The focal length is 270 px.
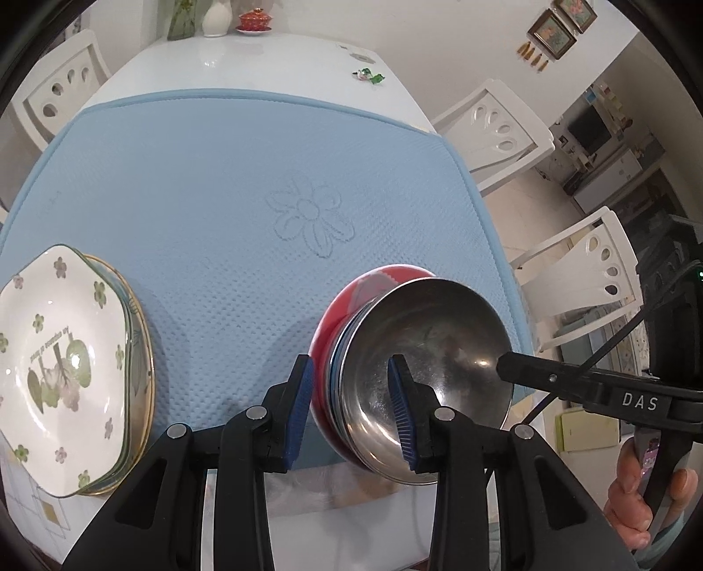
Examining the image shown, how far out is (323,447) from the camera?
19.0 centimetres

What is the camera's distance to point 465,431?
67 mm

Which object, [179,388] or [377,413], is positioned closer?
[377,413]

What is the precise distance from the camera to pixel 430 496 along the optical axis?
204mm

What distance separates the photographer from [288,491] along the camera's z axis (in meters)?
0.17

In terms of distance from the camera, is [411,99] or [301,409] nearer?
[301,409]

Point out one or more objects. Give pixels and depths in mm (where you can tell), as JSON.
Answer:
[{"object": "blue mat", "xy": [245, 176], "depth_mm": 263}, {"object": "white table", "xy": [245, 56]}, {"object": "red lidded cup", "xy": [254, 19]}, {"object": "steel bowl", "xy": [435, 363], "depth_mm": 171}]

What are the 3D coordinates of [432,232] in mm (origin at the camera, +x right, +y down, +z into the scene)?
(106, -78, 326)

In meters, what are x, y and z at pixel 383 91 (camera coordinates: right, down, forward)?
(0.081, -0.478, 0.504)

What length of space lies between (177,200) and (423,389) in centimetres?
27.5

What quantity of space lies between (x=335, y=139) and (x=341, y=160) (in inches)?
1.86

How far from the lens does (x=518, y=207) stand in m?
2.11

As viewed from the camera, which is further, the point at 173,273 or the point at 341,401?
the point at 173,273

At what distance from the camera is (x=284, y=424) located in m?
0.07

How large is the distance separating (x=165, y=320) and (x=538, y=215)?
3.13 m

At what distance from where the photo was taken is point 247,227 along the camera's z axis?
24.1 cm

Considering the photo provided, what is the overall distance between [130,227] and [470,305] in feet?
0.99

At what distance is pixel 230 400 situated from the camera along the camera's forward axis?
17.9 centimetres
